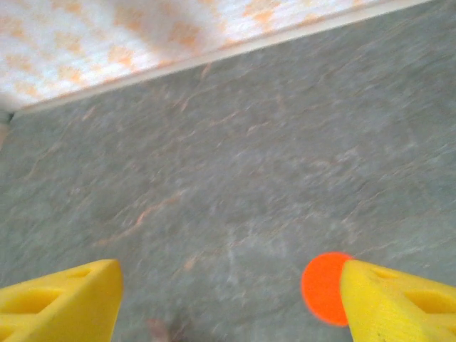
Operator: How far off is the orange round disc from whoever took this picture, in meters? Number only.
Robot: 0.212
